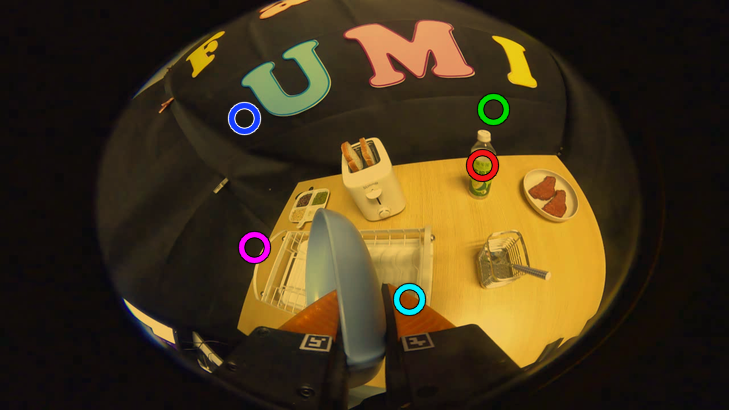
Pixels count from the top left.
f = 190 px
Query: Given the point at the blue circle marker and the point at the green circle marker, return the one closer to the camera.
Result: Pretty sure it's the point at the green circle marker.
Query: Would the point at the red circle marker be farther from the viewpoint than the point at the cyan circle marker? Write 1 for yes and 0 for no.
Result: 1
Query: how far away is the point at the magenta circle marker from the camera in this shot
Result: Its depth is about 871 millimeters.
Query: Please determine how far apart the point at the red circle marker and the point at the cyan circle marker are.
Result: Around 388 millimeters.
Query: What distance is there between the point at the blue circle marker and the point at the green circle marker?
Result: Around 943 millimeters, point to point.
